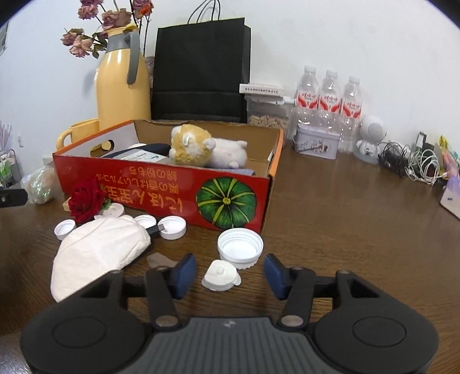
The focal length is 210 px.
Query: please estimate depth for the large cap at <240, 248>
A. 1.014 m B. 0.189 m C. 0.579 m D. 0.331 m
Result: B.
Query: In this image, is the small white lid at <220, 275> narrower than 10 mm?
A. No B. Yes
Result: A.
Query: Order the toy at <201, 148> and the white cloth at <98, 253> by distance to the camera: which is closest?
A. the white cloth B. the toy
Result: A.
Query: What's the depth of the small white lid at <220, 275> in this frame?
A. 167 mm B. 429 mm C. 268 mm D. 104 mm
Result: A.
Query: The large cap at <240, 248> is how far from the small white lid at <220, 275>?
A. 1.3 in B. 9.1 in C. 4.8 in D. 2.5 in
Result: A.
